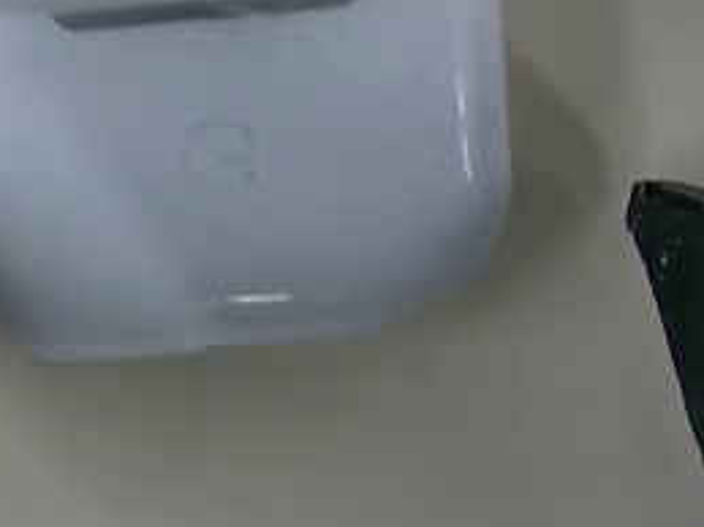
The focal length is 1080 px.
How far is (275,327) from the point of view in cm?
9.1

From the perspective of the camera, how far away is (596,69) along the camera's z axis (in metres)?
0.11

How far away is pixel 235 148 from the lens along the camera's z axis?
0.283 feet

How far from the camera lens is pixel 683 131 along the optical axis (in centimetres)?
11.2

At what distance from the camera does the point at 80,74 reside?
0.08 meters

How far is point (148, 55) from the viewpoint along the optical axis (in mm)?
84

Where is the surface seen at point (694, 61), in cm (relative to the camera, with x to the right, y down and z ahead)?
(3.4, -2.1, 11.1)

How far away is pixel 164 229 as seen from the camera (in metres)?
0.09

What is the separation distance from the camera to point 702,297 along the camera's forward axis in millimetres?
93

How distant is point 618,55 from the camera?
11.0cm
